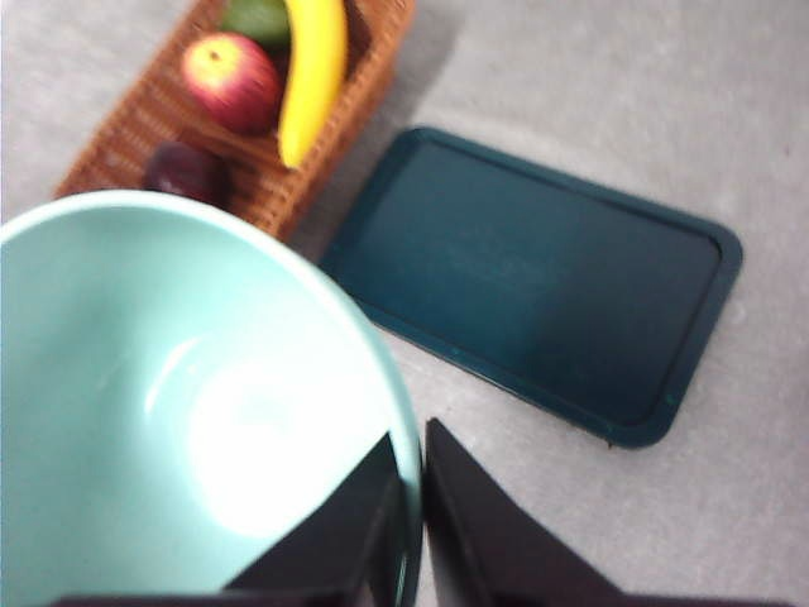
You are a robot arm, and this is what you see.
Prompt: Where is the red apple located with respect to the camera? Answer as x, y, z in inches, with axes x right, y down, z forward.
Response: [-5.5, -6.6, 17.1]

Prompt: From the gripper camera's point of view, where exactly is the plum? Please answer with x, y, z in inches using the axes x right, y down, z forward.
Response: [-6.6, -3.8, 16.6]

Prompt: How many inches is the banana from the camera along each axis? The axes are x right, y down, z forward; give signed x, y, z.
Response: [-3.0, -6.8, 16.9]

